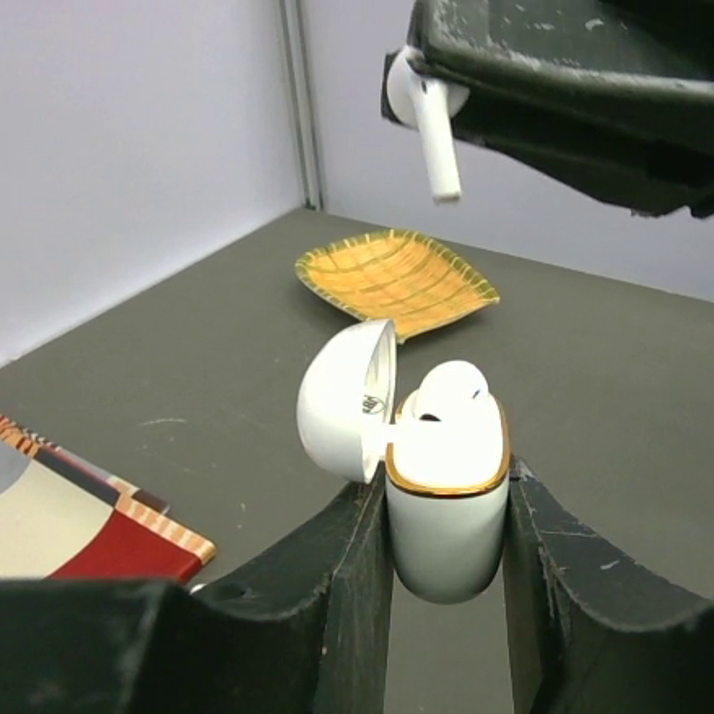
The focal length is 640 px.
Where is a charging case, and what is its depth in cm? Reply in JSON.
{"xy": [448, 462], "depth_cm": 10.8}
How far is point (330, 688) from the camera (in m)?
0.067
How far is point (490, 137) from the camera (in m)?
0.131
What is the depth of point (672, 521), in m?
0.454
